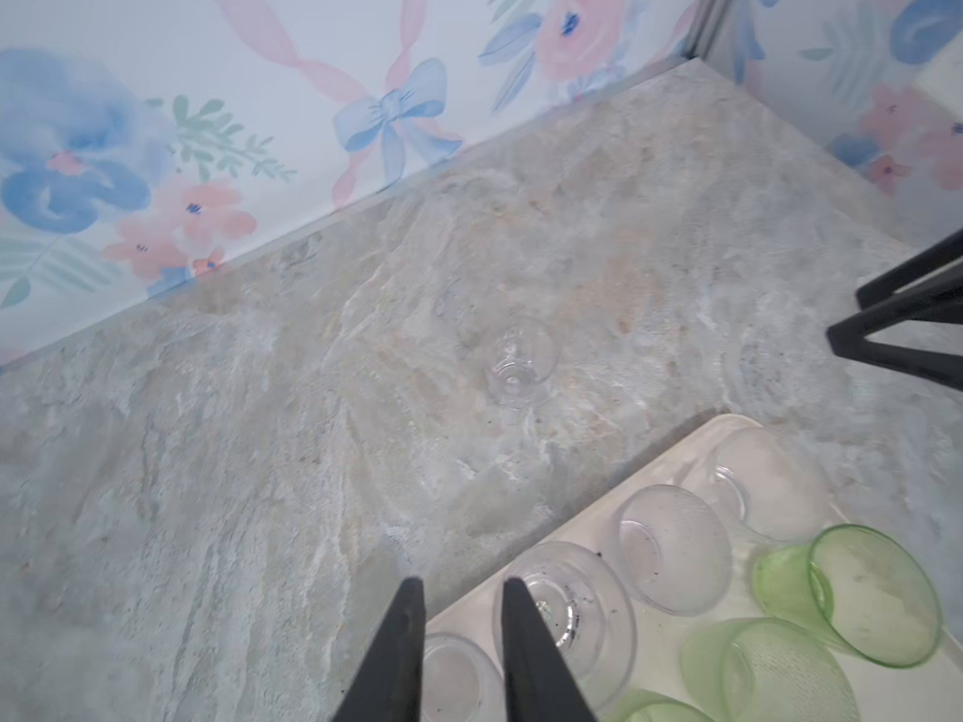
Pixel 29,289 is 50 mm above the work surface.
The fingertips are 271 mm off the work surface.
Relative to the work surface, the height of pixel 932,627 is 78 mm.
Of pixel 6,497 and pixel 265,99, pixel 6,497 is lower.
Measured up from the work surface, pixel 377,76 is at 110 mm.
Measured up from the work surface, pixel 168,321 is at 0 mm.
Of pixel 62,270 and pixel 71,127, pixel 71,127 is higher.
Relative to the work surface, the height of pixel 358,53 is 136 mm.
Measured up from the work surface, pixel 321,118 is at 92 mm.
